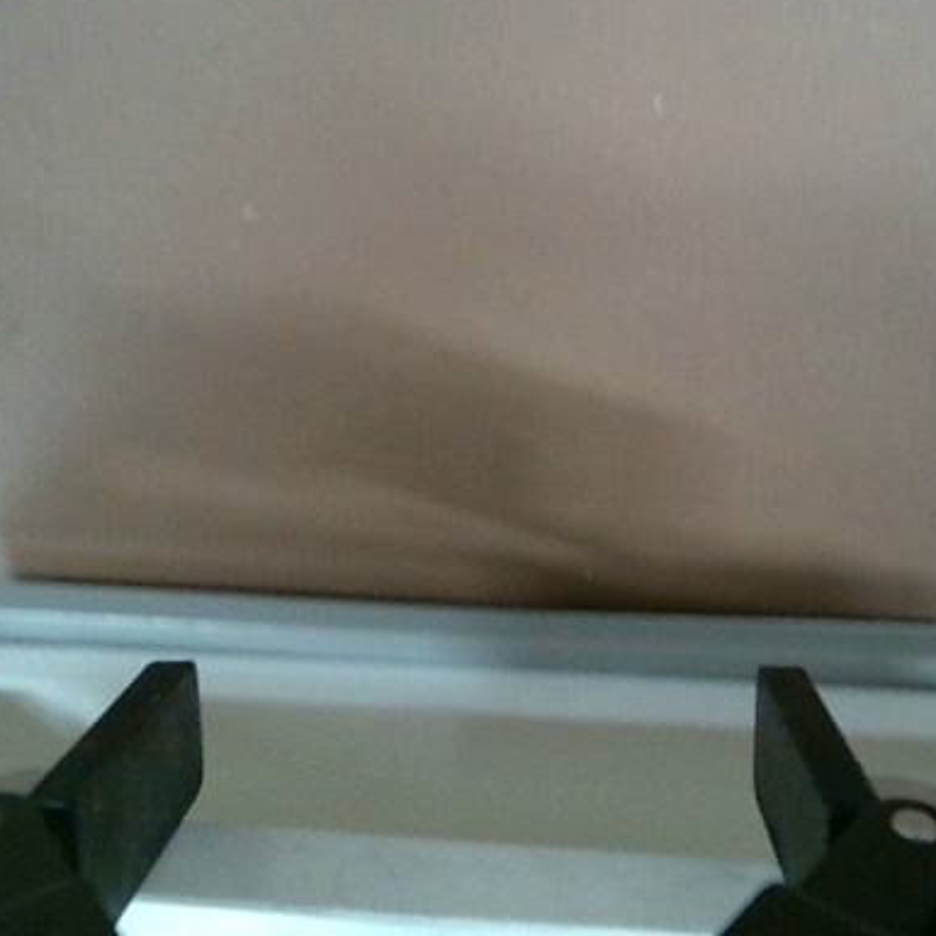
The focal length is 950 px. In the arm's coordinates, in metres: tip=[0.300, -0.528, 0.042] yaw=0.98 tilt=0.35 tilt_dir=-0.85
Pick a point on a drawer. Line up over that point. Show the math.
Drawer: at (531, 630)
Spot straight below the gripper: (478, 719)
Offset right in the picture ≈ 0.005 m
Offset up in the picture ≈ -0.016 m (measured parallel to the ground, though from here the point appears above the landing spot)
Picture right, in the arm's axes = (cos(yaw), sin(yaw)) = (cos(0.98), sin(0.98)) = (0.557, 0.830)
Picture up, in the arm's axes = (-sin(yaw), cos(yaw)) = (-0.830, 0.557)
Move = offset right × picture right + offset up × picture up = 0.005 × (0.557, 0.830) + (-0.016) × (-0.830, 0.557) = (0.016, -0.005) m
Goal = tip + move = (0.300, -0.528) + (0.016, -0.005) = (0.316, -0.533) m
Length of the move = √(0.016² + (-0.005)²) = 0.017 m
Lined up already (within 0.02 m)? 0.017 < 0.02, so yes
